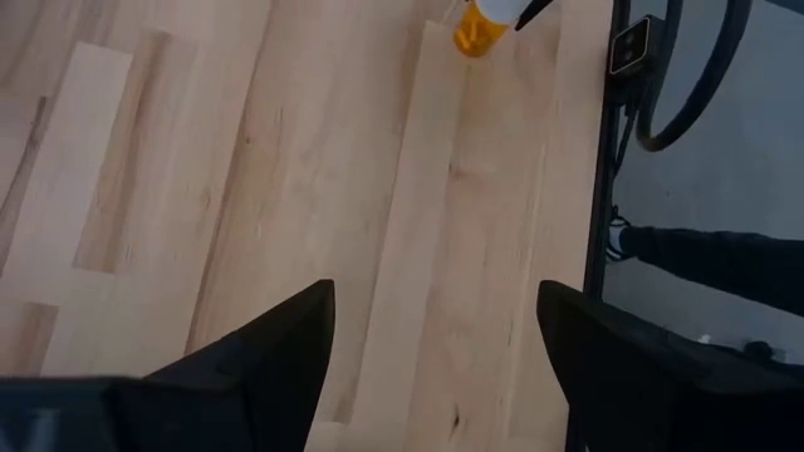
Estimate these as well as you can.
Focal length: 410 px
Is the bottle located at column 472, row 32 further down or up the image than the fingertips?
Up.

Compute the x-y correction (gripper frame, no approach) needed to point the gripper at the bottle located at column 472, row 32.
Right 5.0 cm; up 9.8 cm.

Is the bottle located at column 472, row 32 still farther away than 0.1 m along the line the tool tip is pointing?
Yes.

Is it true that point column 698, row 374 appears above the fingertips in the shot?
No.

